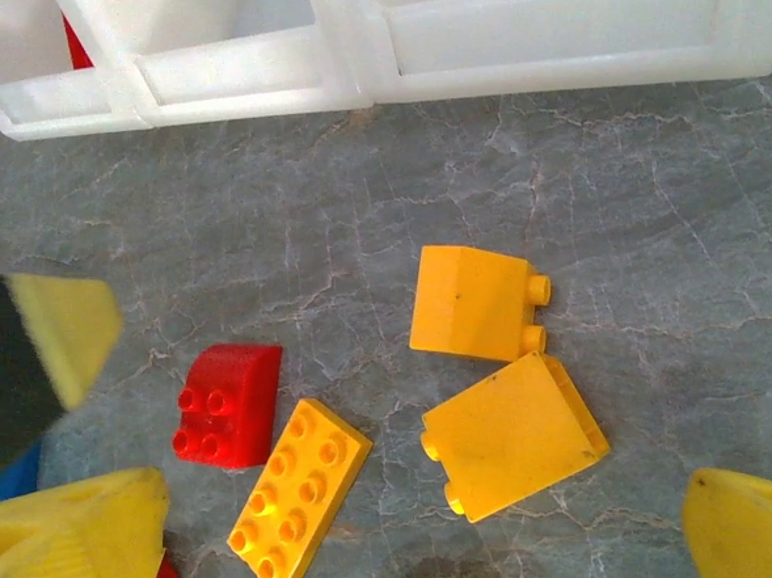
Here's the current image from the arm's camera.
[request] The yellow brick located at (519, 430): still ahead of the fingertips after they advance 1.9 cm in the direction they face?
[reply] yes
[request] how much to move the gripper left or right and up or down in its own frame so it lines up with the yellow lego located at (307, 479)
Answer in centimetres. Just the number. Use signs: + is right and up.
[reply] [-4.2, -6.2]
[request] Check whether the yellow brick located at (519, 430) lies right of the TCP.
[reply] yes
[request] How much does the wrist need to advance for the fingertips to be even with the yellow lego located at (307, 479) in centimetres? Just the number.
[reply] 6.5
